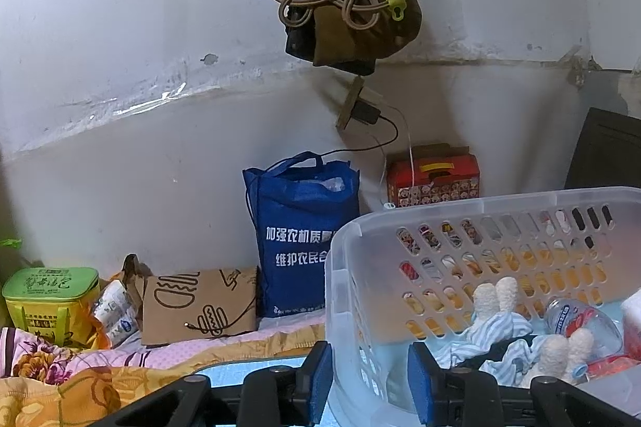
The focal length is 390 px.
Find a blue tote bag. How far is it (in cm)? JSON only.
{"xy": [299, 207], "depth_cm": 84.9}
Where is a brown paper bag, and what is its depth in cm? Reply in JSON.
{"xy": [206, 304], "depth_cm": 92.3}
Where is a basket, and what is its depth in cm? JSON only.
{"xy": [403, 270], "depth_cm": 28.9}
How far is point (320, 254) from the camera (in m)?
0.890
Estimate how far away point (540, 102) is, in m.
1.086
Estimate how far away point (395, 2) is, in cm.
58.2
